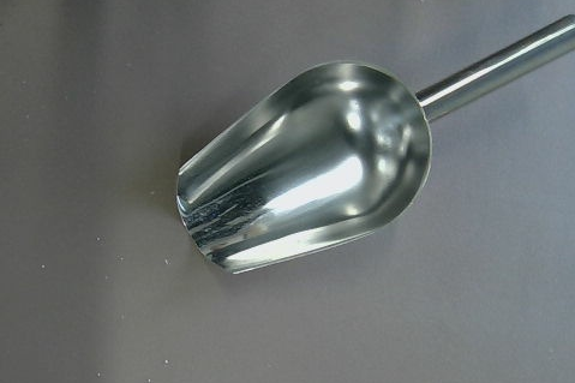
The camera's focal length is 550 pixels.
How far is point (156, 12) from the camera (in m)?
0.332
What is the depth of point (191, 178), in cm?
32.5
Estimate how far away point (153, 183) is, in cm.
34.0
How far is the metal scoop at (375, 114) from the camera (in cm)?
30.8
